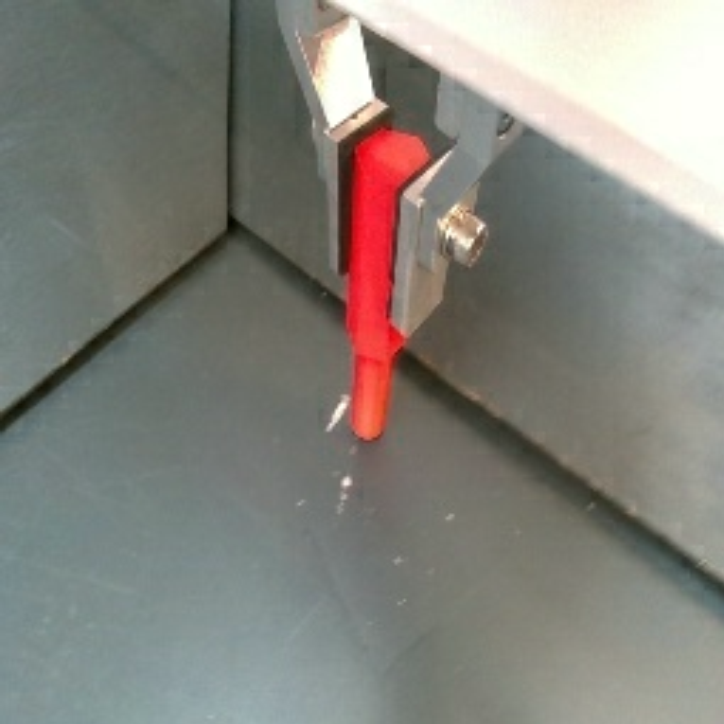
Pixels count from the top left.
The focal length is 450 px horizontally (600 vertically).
So how far away from us is the point at (464, 495) in this picture?
Options: 18.6 centimetres | 55.6 centimetres | 26.8 centimetres | 38.6 centimetres
18.6 centimetres
How far does the point at (410, 276) lie from the point of view of this shot?
Options: 12.6 centimetres | 19.9 centimetres
12.6 centimetres
How far is the point at (495, 657) from me, looking through this camera?
Options: 23.9 centimetres | 15.4 centimetres
15.4 centimetres
How far does the camera sit from the point at (239, 336)?
Options: 39.5 centimetres | 23.3 centimetres | 13.7 centimetres | 67.2 centimetres
23.3 centimetres
